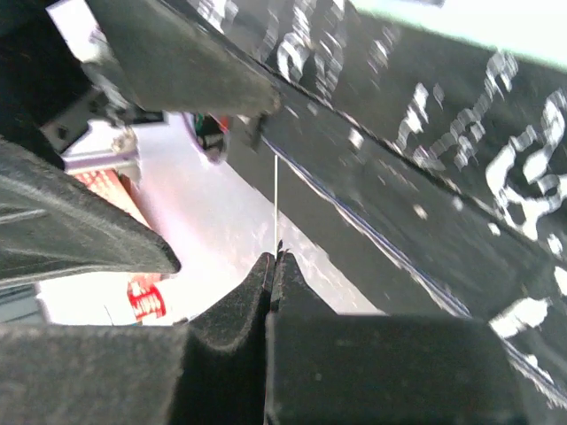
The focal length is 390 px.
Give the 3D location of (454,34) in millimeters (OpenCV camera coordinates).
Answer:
(97, -101, 214)

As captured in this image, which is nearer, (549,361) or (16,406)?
(16,406)

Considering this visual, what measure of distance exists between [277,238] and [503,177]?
24.1 centimetres

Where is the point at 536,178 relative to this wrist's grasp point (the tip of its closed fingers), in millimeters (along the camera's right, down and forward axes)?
(137, -37, 49)

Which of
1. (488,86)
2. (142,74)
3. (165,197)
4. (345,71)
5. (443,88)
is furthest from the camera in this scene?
(165,197)

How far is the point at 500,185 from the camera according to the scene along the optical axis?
0.214 m

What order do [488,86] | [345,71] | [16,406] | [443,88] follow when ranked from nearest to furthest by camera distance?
[16,406] < [488,86] < [443,88] < [345,71]

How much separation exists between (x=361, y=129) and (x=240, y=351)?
259mm

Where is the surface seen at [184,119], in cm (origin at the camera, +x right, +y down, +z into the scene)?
(-13.2, -12.5, 51.9)

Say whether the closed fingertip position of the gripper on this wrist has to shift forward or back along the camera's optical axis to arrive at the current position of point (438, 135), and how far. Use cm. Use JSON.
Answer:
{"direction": "forward", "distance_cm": 8.8}

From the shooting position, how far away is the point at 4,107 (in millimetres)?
144

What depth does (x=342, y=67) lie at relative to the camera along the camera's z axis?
287mm

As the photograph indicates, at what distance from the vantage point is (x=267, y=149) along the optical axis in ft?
1.260

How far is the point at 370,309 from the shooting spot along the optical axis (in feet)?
1.045

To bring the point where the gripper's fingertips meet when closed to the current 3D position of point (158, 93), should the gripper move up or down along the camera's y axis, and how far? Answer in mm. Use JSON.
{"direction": "up", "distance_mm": 70}

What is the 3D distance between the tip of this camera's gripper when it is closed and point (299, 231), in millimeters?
226

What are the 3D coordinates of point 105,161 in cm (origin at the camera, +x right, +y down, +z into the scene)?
(-32.7, -9.4, 71.6)

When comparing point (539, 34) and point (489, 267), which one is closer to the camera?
point (539, 34)

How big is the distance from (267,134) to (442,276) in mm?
215

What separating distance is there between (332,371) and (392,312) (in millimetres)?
288

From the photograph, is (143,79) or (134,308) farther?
(134,308)

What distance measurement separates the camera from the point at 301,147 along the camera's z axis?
13.69 inches

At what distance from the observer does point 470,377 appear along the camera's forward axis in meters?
0.030

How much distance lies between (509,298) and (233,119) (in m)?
0.315

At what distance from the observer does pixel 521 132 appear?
19.9 centimetres

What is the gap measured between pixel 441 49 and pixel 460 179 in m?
0.078

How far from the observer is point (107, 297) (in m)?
0.666
